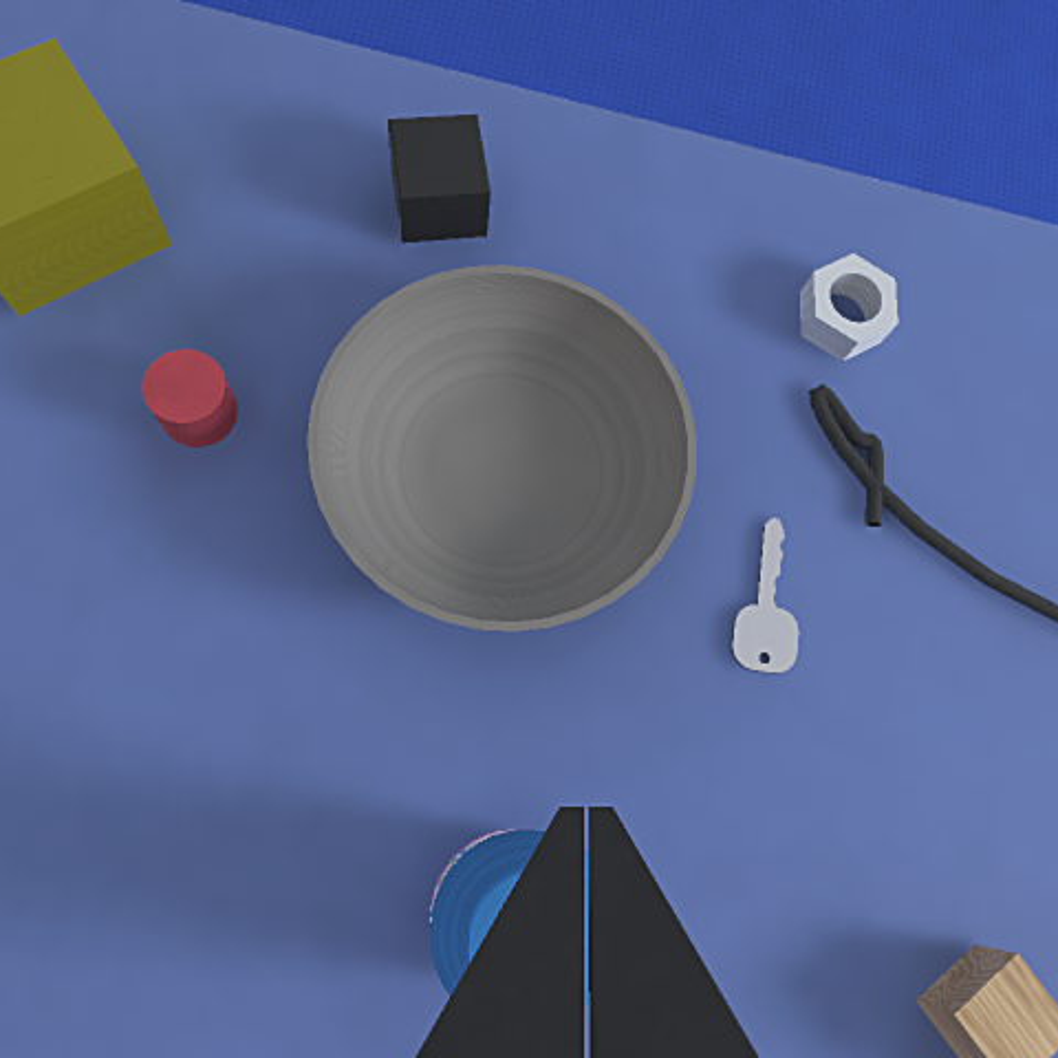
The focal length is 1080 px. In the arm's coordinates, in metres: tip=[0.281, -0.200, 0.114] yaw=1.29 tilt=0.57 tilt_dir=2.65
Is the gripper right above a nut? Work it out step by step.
Nut: at (858, 289)
Where the gripper would land: (523, 834)
Offset right in the picture ≈ 0.133 m
Offset up in the picture ≈ 0.201 m
Picture right, in the arm's axes = (cos(yaw), sin(yaw)) = (cos(1.29), sin(1.29)) = (0.277, 0.961)
Picture up, in the arm's axes = (-sin(yaw), cos(yaw)) = (-0.961, 0.277)
Move = offset right × picture right + offset up × picture up = 0.133 × (0.277, 0.961) + 0.201 × (-0.961, 0.277) = (-0.156, 0.183) m
Target = tip + move = (0.281, -0.200) + (-0.156, 0.183) = (0.125, -0.017) m
Distance to move = √((-0.156)² + 0.183²) = 0.240 m
Lined up (within 0.02 m)? 0.240 ≥ 0.02, so no
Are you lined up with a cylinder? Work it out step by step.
Cylinder: at (190, 397)
Where the gripper would land: (523, 834)
Offset right in the picture ≈ -0.104 m
Offset up in the picture ≈ 0.136 m
Picture right, in the arm's axes = (cos(yaw), sin(yaw)) = (cos(1.29), sin(1.29)) = (0.277, 0.961)
Picture up, in the arm's axes = (-sin(yaw), cos(yaw)) = (-0.961, 0.277)
Move = offset right × picture right + offset up × picture up = -0.104 × (0.277, 0.961) + 0.136 × (-0.961, 0.277) = (-0.160, -0.062) m
Target = tip + move = (0.281, -0.200) + (-0.160, -0.062) = (0.121, -0.262) m
Distance to move = √((-0.160)² + (-0.062)²) = 0.172 m
Lined up (within 0.02 m)? 0.172 ≥ 0.02, so no
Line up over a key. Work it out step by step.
Key: at (763, 616)
Where the gripper would land: (523, 834)
Offset right in the picture ≈ 0.090 m
Offset up in the picture ≈ 0.073 m
Picture right, in the arm's axes = (cos(yaw), sin(yaw)) = (cos(1.29), sin(1.29)) = (0.277, 0.961)
Picture up, in the arm's axes = (-sin(yaw), cos(yaw)) = (-0.961, 0.277)
Move = offset right × picture right + offset up × picture up = 0.090 × (0.277, 0.961) + 0.073 × (-0.961, 0.277) = (-0.045, 0.107) m
Target = tip + move = (0.281, -0.200) + (-0.045, 0.107) = (0.236, -0.093) m
Distance to move = √((-0.045)² + 0.107²) = 0.116 m
Lined up before the move (within 0.02 m)? 0.116 ≥ 0.02, so no
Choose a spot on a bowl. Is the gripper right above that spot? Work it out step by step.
Bowl: at (501, 448)
Where the gripper would land: (523, 834)
Offset right in the picture ≈ -0.002 m
Offset up in the picture ≈ 0.130 m
Picture right, in the arm's axes = (cos(yaw), sin(yaw)) = (cos(1.29), sin(1.29)) = (0.277, 0.961)
Picture up, in the arm's axes = (-sin(yaw), cos(yaw)) = (-0.961, 0.277)
Move = offset right × picture right + offset up × picture up = -0.002 × (0.277, 0.961) + 0.130 × (-0.961, 0.277) = (-0.125, 0.034) m
Target = tip + move = (0.281, -0.200) + (-0.125, 0.034) = (0.156, -0.166) m
Distance to move = √((-0.125)² + 0.034²) = 0.130 m
Lined up (within 0.02 m)? 0.130 ≥ 0.02, so no
